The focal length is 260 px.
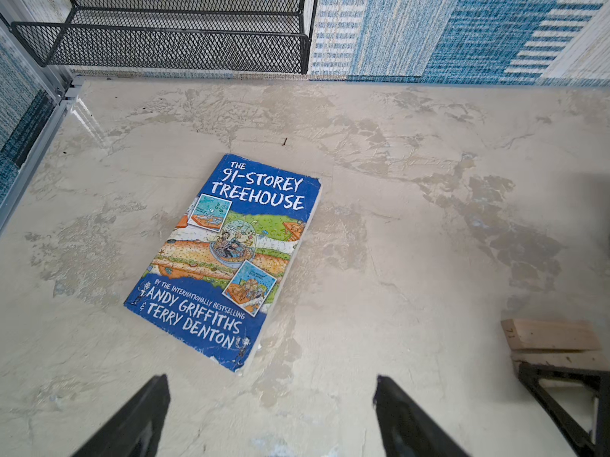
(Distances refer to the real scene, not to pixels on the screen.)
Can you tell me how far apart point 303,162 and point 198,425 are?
29.3cm

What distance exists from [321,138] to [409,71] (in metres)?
0.229

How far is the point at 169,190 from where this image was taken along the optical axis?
30.6 centimetres

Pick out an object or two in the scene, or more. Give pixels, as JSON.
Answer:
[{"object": "black mesh rack", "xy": [177, 43]}]

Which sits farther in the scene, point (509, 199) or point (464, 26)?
point (464, 26)

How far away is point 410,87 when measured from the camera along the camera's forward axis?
44.9 centimetres

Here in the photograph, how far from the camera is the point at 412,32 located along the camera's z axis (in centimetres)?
41.9

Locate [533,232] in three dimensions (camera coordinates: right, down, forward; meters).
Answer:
(0.270, 0.004, 0.347)

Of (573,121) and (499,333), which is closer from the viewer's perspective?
(499,333)

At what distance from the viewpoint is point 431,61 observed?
1.514ft

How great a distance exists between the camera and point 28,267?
0.798 ft

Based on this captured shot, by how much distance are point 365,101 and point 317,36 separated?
0.123 metres

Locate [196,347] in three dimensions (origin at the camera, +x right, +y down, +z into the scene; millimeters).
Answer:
(-92, 93, 208)

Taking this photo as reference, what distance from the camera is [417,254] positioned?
1.024 feet

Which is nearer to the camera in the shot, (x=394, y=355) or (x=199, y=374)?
(x=199, y=374)

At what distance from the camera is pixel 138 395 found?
0.244ft

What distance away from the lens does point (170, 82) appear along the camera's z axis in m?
0.396

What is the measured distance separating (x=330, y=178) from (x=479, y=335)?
0.223 m
